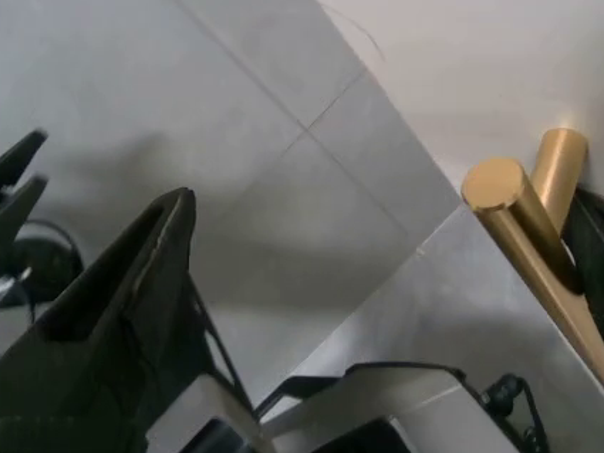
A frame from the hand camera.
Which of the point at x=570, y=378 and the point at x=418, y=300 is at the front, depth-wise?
The point at x=570, y=378, I think.
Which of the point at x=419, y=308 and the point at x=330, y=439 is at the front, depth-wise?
The point at x=330, y=439, I think.
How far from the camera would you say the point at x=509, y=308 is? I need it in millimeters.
807 millimetres or so.
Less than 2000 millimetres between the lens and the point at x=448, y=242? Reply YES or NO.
YES
